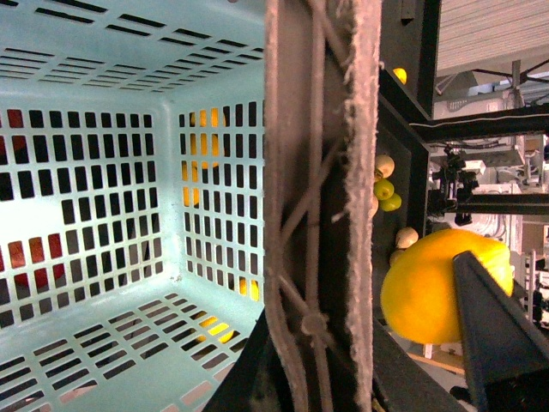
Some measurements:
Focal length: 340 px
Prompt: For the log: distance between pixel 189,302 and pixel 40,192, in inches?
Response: The distance is about 7 in.

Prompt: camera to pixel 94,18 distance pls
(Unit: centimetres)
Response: I'd say 15 cm.

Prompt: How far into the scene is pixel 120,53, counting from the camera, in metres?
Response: Looks like 0.20 m.

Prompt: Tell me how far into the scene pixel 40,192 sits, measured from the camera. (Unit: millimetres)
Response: The camera is 276 mm from pixel 40,192.

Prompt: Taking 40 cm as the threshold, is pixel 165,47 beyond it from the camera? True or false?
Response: false

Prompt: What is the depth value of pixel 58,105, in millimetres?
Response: Pixel 58,105 sits about 270 mm away.

